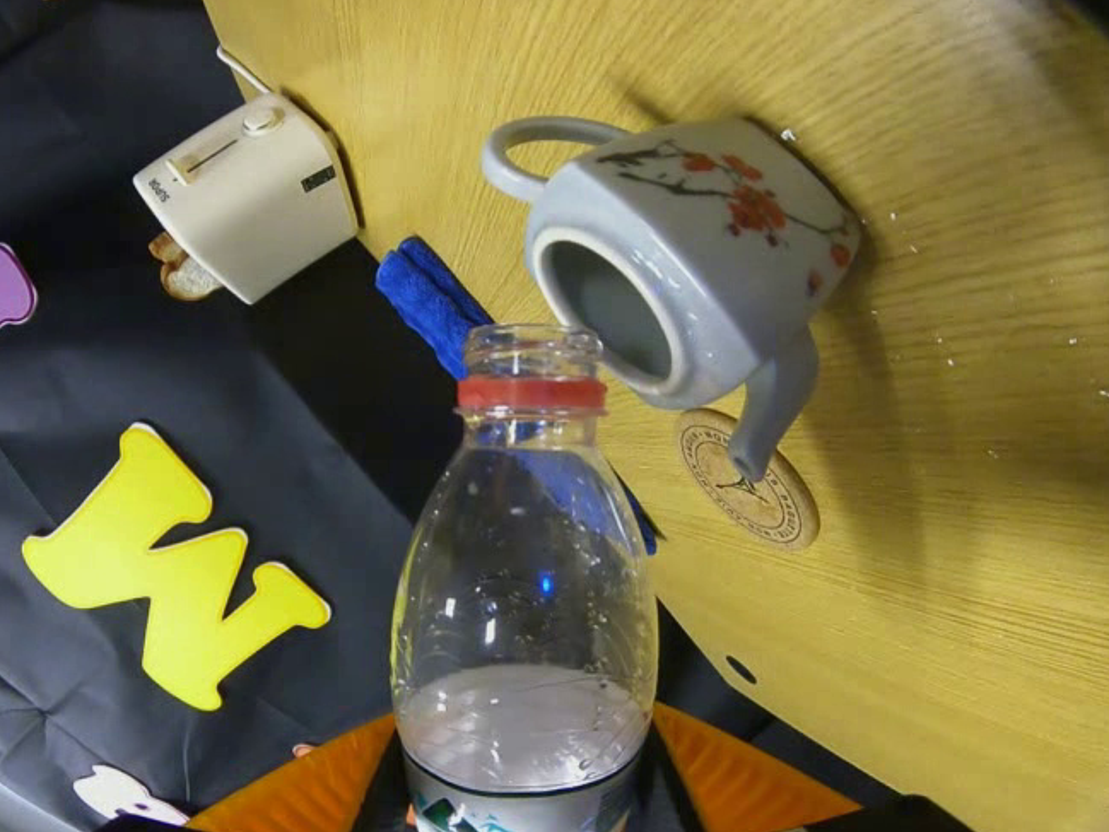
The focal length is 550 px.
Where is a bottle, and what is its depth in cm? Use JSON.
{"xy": [525, 644], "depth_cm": 9.9}
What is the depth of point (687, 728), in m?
0.118
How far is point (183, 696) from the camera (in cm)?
58.4
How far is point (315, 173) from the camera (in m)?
0.333
